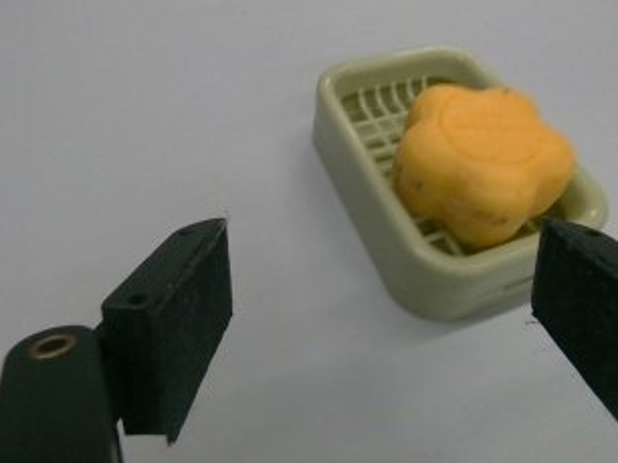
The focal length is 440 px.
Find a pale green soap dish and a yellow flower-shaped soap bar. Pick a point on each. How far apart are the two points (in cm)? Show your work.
Pale green soap dish: at (447, 282), depth ≈ 14.7 cm
Yellow flower-shaped soap bar: at (485, 162), depth ≈ 14.8 cm
Gap in the image plane ≈ 4.2 cm
Depth gap = 14.8 - 14.7 = 0.1 cm
Distance = √(gap in the image plane² + depth gap²) = √(4.2² + 0.1²) = 4.2 cm
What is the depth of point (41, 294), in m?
0.164
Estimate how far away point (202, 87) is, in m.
0.242
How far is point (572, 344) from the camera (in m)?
0.084
